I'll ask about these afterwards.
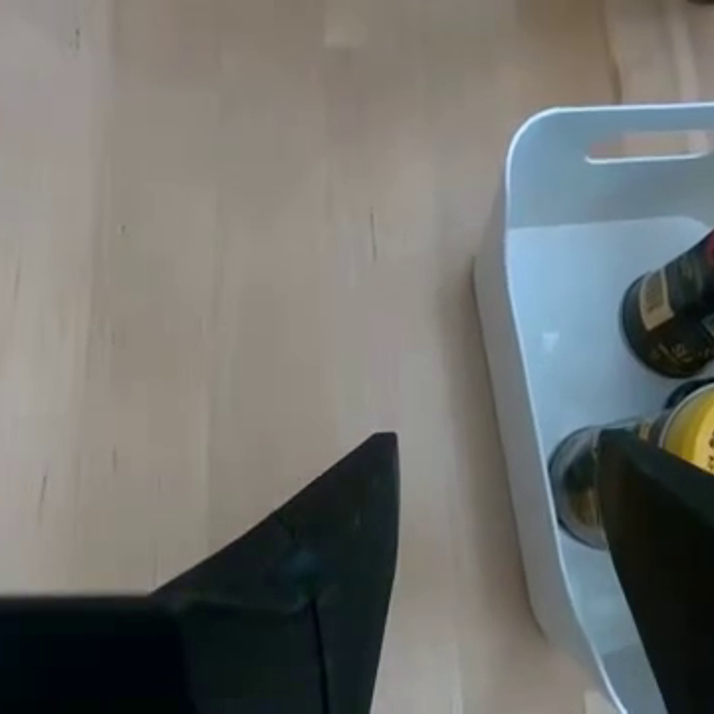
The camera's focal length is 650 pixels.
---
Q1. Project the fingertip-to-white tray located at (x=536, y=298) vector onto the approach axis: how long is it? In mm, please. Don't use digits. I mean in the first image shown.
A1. One hundred seventy-six millimetres.

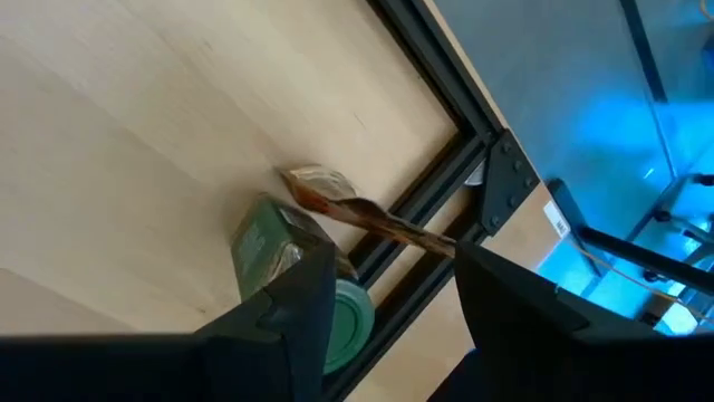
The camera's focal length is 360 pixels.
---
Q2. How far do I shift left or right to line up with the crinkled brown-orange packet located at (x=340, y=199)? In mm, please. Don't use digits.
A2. Left twenty millimetres.

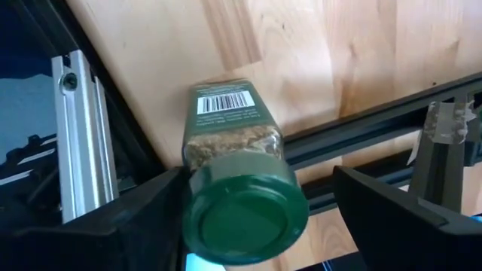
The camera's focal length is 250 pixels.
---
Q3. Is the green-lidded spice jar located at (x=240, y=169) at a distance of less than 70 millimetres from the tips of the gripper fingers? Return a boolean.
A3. True

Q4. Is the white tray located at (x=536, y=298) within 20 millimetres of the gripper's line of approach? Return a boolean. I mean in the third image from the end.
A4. False

